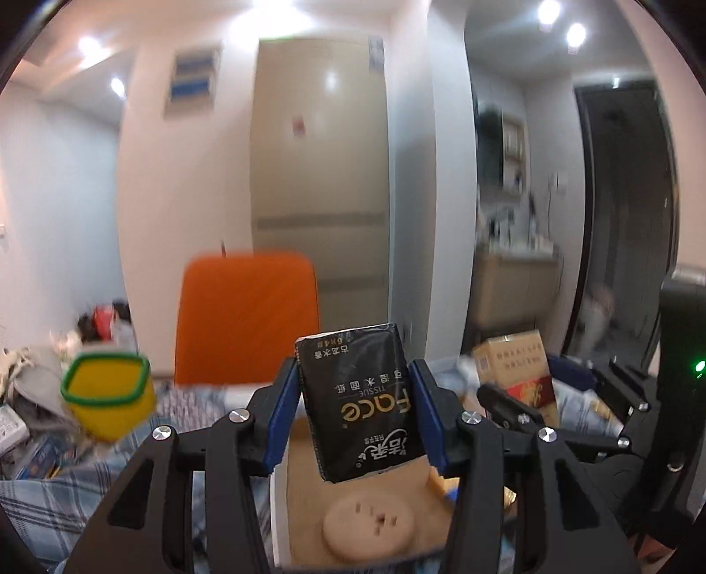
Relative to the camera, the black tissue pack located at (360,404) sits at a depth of 10.0 cm.
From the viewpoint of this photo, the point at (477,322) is 141.3 cm away.
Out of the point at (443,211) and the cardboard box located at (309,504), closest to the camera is the cardboard box located at (309,504).
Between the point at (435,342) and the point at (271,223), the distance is 97.4 cm.
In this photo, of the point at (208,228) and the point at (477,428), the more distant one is the point at (208,228).
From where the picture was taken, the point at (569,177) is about 132.7 cm away.
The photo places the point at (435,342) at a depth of 133.8 cm.
